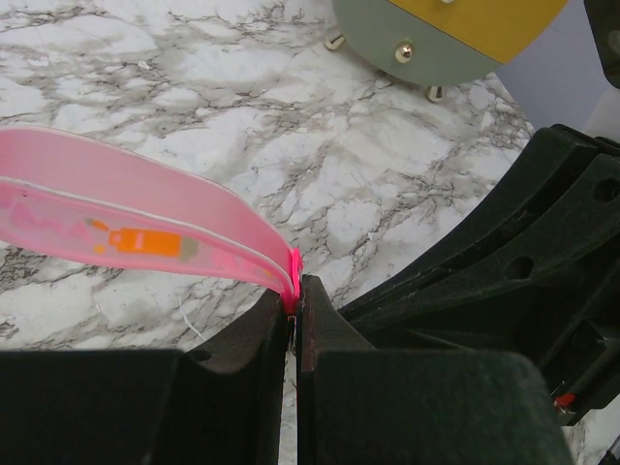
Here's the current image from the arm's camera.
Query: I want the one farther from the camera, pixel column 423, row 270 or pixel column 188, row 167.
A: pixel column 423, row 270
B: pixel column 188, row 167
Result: B
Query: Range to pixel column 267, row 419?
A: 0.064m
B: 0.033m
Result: A
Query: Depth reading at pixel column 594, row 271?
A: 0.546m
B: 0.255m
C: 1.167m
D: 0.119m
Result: D
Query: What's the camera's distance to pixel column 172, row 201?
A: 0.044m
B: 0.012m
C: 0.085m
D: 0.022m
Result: C
